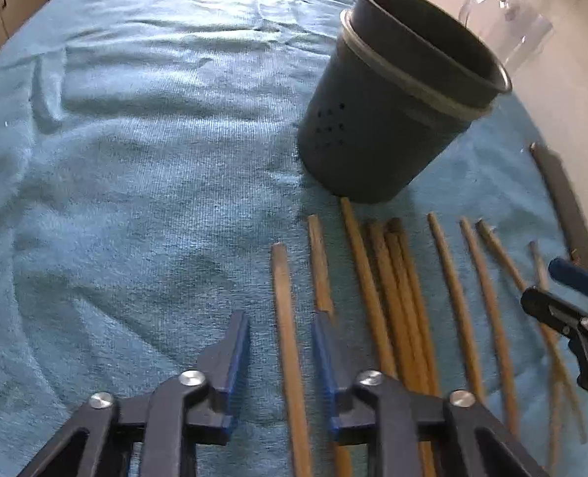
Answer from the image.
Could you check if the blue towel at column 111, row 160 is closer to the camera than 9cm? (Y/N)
N
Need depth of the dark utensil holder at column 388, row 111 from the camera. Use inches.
4.4in
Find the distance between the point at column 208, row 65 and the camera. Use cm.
19.1cm
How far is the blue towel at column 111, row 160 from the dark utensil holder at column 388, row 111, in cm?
14.1cm
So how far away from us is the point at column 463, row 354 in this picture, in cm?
14.9cm
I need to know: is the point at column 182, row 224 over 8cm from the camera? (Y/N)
Y
